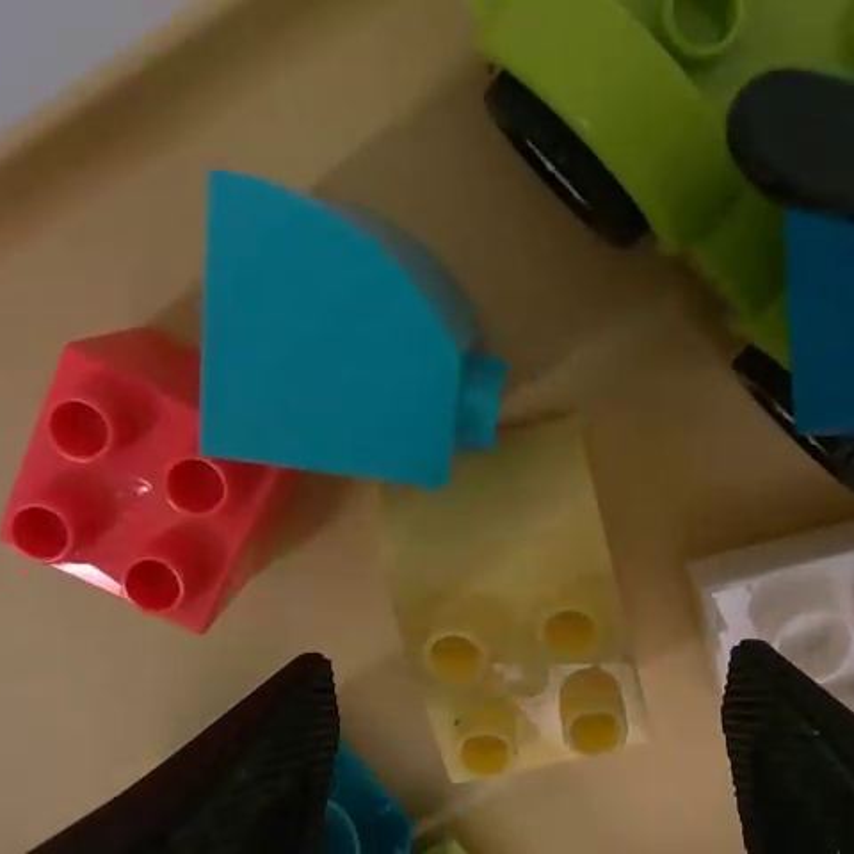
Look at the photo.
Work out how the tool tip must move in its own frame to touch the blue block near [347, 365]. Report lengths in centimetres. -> 2.1 to the left, then 4.4 up, then 0.6 forward
